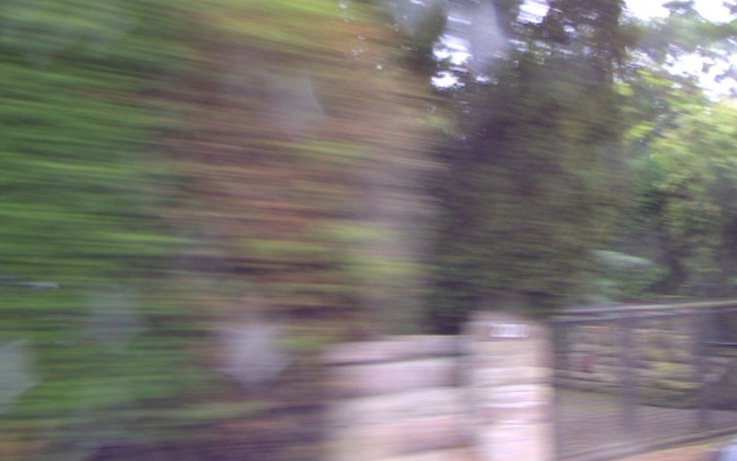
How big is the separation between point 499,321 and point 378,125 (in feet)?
15.1

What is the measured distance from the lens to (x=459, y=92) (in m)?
7.93

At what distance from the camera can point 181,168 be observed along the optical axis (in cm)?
321

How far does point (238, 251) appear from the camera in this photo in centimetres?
331

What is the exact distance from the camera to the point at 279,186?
350cm

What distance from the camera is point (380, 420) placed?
12.1ft

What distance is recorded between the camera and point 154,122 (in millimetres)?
3074

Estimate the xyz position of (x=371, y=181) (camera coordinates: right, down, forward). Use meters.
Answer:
(0.01, -0.20, 3.85)

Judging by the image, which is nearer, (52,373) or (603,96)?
(52,373)

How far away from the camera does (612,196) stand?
836 centimetres

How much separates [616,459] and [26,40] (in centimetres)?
741

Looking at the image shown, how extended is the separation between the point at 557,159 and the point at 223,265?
4.89 meters

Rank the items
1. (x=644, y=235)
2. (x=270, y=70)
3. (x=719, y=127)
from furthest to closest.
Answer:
1. (x=644, y=235)
2. (x=719, y=127)
3. (x=270, y=70)

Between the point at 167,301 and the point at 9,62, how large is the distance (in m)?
0.90

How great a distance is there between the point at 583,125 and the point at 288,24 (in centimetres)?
516

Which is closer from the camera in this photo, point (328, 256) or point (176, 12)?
point (176, 12)

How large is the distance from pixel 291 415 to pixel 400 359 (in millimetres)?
570

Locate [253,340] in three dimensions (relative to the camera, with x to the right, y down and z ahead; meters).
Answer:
(-0.44, 0.41, 3.32)

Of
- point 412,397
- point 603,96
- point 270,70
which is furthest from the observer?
point 603,96

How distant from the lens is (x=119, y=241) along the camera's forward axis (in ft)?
9.52

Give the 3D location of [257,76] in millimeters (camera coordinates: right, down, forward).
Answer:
(-431, -568, 3445)

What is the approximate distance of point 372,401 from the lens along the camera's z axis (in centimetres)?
369

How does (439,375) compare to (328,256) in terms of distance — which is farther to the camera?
(439,375)
